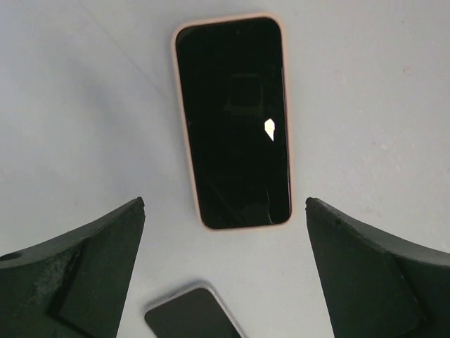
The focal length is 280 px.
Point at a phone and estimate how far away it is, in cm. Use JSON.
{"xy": [230, 65], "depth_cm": 18.3}
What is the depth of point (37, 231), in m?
0.22
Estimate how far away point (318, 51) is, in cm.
18.6
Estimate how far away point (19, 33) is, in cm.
18.4
